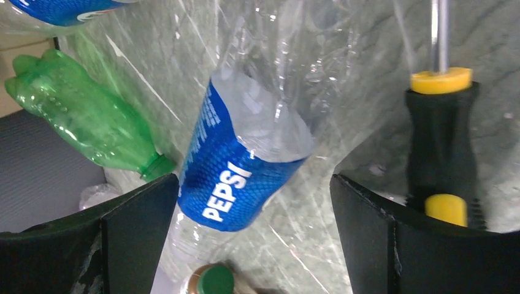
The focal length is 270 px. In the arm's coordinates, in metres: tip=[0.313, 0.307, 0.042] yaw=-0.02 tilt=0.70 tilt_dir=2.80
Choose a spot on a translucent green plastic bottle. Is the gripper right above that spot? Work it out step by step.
Translucent green plastic bottle: at (53, 89)
Going straight down, the gripper lands at: (254, 179)
Gap right in the image ≈ -0.200 m
Gap up in the image ≈ 0.007 m
Image right, in the arm's axes = (cos(yaw), sin(yaw)) = (cos(-0.02), sin(-0.02)) = (1.000, -0.020)
Image up, in the arm's axes = (-sin(yaw), cos(yaw)) = (0.020, 1.000)
Move = gap right × image right + gap up × image up = -0.200 × (1.000, -0.020) + 0.007 × (0.020, 1.000) = (-0.200, 0.011) m
New position = tip + move = (0.313, 0.307) + (-0.200, 0.011) = (0.113, 0.318) m
Length of the move = √((-0.200)² + 0.011²) = 0.200 m
Lined up (within 0.02 m)? 0.200 ≥ 0.02, so no
